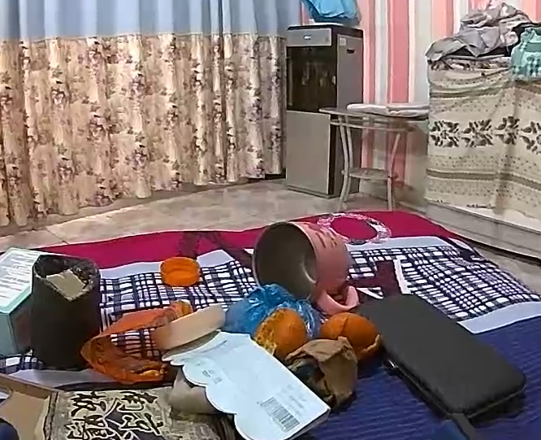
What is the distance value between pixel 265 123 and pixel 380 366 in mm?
2852

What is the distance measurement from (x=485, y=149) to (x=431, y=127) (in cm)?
30.0

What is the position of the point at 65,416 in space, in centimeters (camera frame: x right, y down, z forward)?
(-12.2, 11.6, 26.6)

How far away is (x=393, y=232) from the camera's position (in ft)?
1.948

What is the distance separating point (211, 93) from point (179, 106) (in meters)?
0.218

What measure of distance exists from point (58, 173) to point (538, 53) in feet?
7.441

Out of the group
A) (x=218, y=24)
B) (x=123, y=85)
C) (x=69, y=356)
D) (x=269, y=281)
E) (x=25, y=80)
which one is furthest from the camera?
(x=218, y=24)

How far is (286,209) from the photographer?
2.683m

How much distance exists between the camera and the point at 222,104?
2911mm

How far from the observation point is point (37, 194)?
2308 millimetres

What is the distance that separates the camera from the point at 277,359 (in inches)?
12.72

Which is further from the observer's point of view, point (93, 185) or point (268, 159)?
point (268, 159)

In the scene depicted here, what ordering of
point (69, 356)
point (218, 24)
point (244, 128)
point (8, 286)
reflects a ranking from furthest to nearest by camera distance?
1. point (244, 128)
2. point (218, 24)
3. point (8, 286)
4. point (69, 356)

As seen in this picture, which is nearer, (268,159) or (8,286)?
(8,286)

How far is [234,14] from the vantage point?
2810mm

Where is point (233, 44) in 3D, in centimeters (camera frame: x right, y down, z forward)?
(-20.0, -104.4, 285.2)

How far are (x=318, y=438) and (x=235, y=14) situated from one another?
288.5cm

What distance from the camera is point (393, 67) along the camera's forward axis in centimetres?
281.0

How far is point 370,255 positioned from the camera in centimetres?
53.9

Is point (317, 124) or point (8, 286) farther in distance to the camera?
point (317, 124)

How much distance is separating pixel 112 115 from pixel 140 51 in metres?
0.377

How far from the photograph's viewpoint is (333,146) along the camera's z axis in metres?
2.872

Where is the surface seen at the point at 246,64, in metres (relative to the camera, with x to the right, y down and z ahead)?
(-0.130, -0.939, 2.935)
